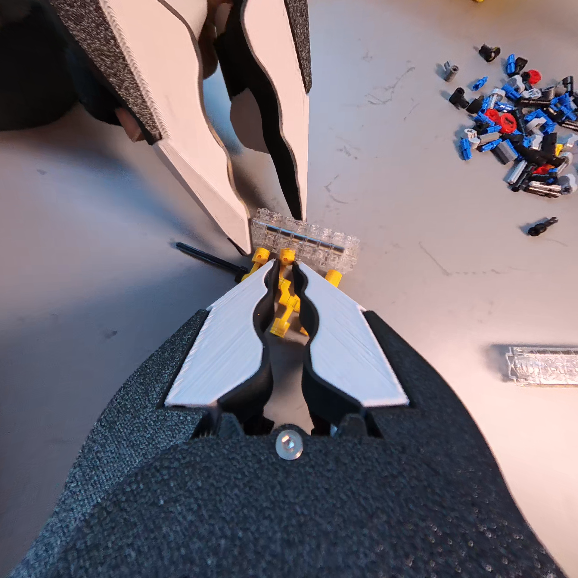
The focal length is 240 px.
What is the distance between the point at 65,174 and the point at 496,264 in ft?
0.997

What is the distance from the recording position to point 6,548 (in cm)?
12.1

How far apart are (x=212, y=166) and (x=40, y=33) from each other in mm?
183

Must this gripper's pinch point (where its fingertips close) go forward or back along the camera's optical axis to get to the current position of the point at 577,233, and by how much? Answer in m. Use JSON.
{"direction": "forward", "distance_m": 0.031}

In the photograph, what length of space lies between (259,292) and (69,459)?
0.141 m

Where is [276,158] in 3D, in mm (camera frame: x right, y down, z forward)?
(-7, -73, 135)

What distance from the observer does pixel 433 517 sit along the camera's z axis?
0.138ft

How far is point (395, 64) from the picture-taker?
0.667 feet

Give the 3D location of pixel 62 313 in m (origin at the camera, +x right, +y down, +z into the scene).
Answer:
(-0.136, 0.015, 0.145)

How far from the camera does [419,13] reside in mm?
217

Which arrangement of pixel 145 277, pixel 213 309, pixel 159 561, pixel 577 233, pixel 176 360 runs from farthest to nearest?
pixel 577 233
pixel 145 277
pixel 213 309
pixel 176 360
pixel 159 561

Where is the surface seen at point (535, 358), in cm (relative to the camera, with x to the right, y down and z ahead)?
(14.9, 4.2, 14.6)

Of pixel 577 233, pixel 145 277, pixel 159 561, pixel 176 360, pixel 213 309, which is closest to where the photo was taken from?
pixel 159 561

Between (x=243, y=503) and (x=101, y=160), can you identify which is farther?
(x=101, y=160)

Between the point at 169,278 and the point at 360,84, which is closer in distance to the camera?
the point at 169,278

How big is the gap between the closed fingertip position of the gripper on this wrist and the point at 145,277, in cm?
9.1

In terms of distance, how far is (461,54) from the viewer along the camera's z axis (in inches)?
8.30

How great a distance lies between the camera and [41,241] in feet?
0.500

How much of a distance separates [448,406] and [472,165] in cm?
20.5

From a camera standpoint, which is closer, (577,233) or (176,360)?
(176,360)

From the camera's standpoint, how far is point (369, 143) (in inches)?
7.33

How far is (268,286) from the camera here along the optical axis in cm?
11.4

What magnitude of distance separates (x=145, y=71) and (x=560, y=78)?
0.336 m

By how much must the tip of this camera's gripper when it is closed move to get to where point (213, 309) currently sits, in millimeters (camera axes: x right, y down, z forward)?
(-30, 23, -55)

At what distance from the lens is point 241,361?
75mm

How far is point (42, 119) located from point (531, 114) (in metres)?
0.366

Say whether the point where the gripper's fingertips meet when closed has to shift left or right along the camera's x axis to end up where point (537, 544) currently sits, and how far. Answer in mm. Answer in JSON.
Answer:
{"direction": "right", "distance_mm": 44}
